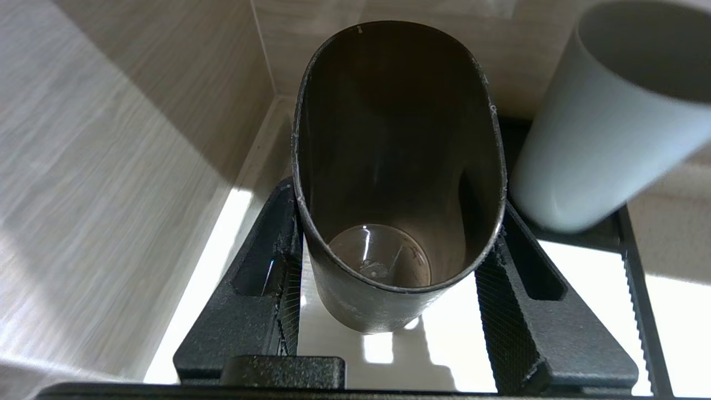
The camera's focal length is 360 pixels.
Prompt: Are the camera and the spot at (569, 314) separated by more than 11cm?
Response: no

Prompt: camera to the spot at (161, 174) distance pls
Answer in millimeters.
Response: 189

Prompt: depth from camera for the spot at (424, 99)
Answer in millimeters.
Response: 106

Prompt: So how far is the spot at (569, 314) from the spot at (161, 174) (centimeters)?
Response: 19.1

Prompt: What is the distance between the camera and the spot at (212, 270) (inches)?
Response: 9.5

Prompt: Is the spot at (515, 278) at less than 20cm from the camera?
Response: yes

